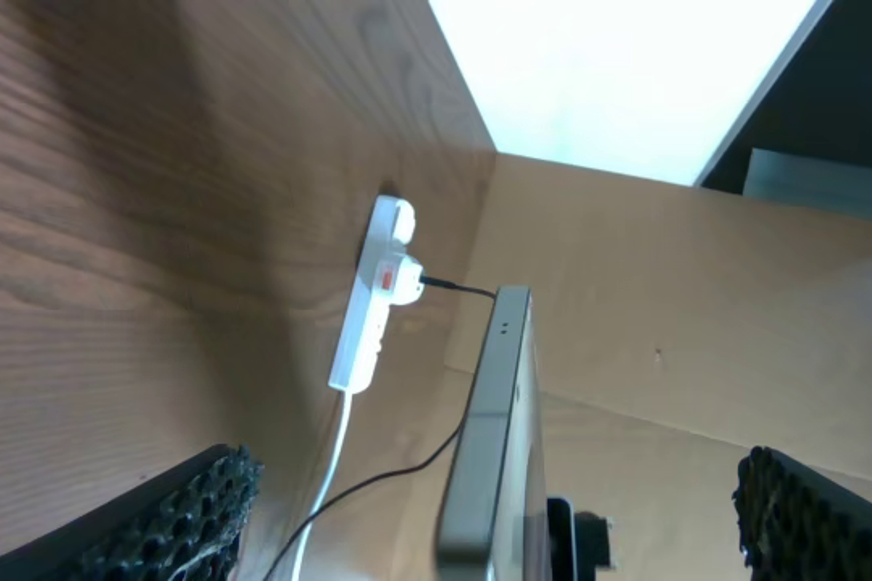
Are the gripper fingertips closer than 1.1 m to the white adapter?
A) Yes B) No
A)

